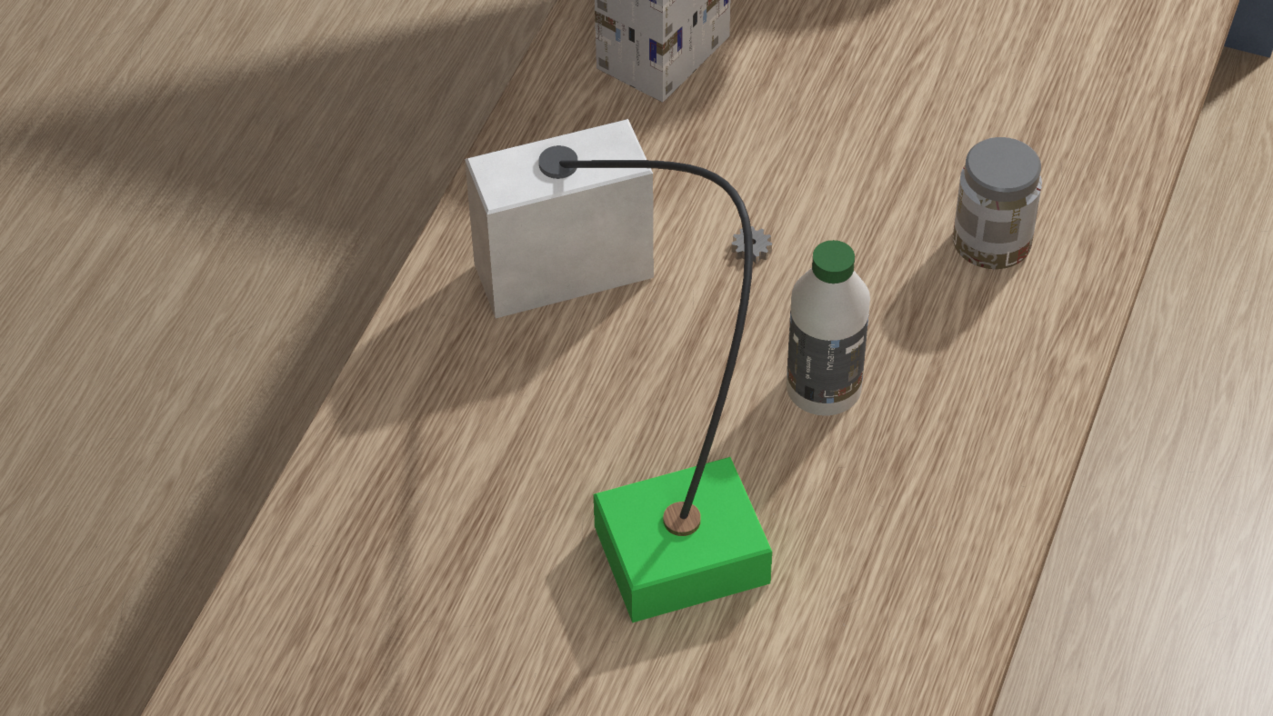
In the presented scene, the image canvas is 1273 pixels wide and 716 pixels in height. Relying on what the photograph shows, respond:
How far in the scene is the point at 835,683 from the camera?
179.3cm

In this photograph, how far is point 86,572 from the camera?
2.605 m

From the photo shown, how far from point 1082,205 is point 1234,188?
2.976 ft

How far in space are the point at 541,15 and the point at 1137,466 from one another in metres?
0.924

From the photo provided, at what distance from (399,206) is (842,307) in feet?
3.754

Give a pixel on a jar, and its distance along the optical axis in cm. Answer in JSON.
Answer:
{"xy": [997, 203], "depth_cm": 196.8}

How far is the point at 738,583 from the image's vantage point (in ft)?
6.004

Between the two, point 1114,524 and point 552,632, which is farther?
point 1114,524

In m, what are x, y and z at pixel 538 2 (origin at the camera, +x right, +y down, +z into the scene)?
(-0.118, -0.428, 3.119)

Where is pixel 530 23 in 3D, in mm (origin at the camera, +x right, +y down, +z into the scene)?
(-127, -400, 3097)

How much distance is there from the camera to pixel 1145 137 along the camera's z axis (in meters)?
2.117

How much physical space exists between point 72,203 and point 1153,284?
1.207 m

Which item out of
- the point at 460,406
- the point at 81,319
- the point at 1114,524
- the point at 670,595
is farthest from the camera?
the point at 81,319

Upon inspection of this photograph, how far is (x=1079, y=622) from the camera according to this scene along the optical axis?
100.62 inches

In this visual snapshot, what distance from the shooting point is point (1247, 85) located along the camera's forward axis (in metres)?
3.019

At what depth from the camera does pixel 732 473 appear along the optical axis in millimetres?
1852

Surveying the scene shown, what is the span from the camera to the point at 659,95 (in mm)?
2143

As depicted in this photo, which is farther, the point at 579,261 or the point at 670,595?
the point at 579,261
